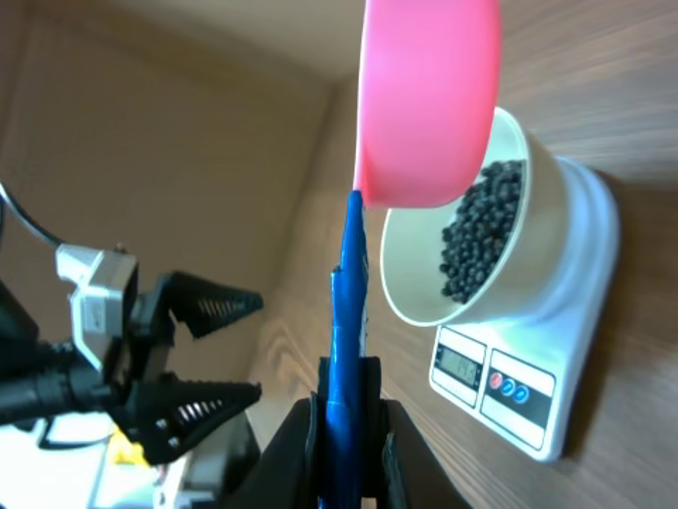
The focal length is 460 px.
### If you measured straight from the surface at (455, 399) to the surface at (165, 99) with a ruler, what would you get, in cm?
86 centimetres

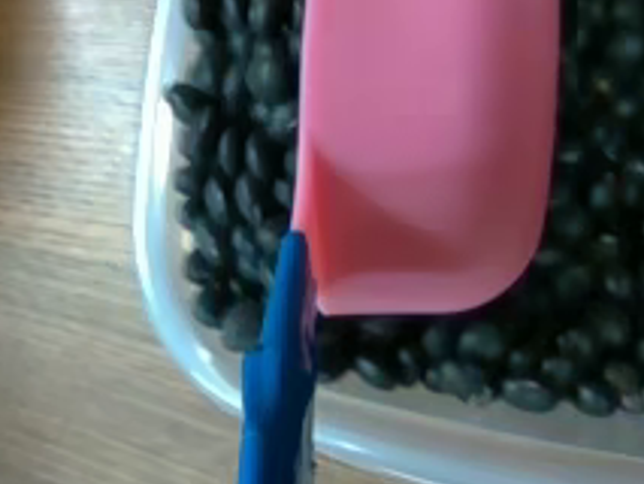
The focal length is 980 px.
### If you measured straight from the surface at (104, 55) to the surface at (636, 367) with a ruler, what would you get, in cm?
18 centimetres

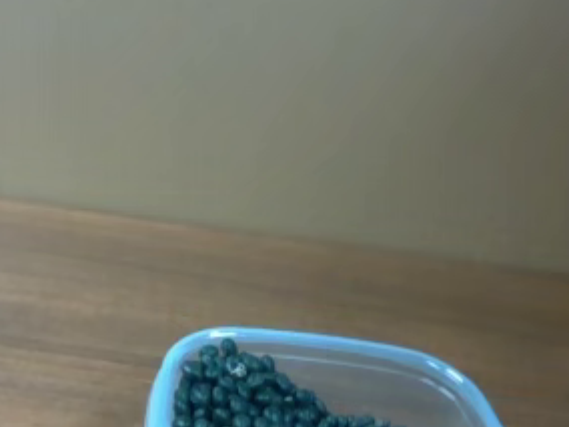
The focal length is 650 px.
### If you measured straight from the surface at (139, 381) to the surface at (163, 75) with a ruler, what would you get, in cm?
29 centimetres

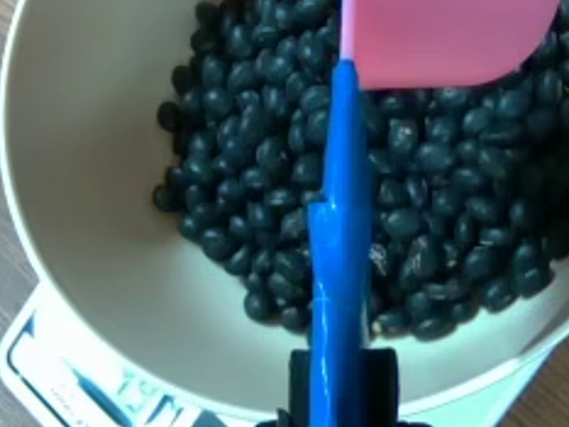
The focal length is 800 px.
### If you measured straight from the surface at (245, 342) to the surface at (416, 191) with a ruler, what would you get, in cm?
6 centimetres

